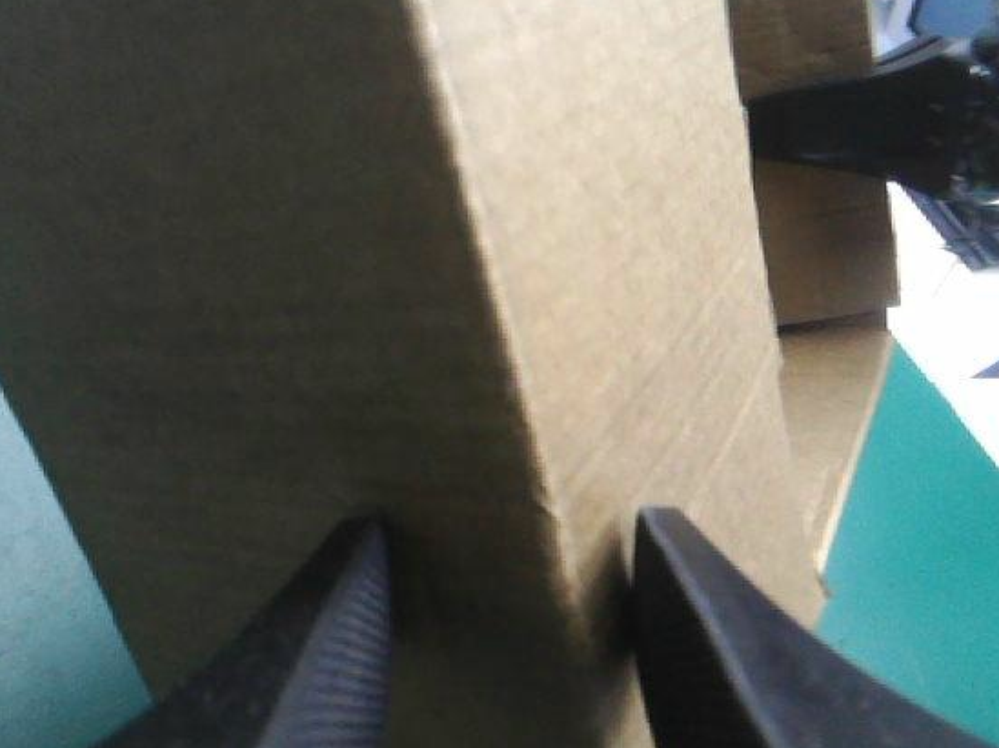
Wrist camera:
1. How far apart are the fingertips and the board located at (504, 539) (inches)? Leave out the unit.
0.5
